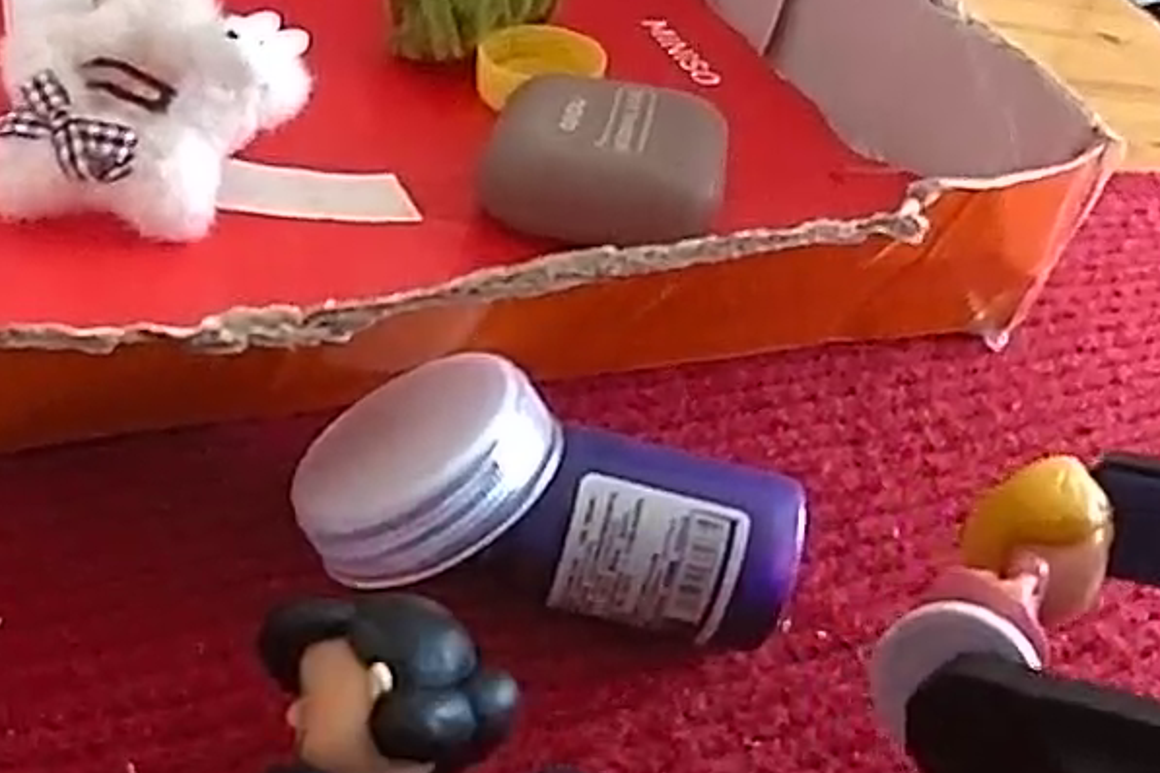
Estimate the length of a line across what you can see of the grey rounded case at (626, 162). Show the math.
True size ≈ 5.0 cm
Opposite edges: (478, 162), (727, 162)
Size in the image = 727 - 478 = 249 px
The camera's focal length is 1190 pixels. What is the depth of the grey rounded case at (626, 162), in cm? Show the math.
Depth = focal length * true size / size in the image = 1190 * 5.0 / 249 = 23.9 cm
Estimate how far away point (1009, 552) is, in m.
0.140
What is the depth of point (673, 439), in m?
0.212
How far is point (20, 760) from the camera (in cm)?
15.5
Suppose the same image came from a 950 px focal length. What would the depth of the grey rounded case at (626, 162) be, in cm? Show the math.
Depth = focal length * true size / size in the image = 950 * 5.0 / 249 = 19.1 cm
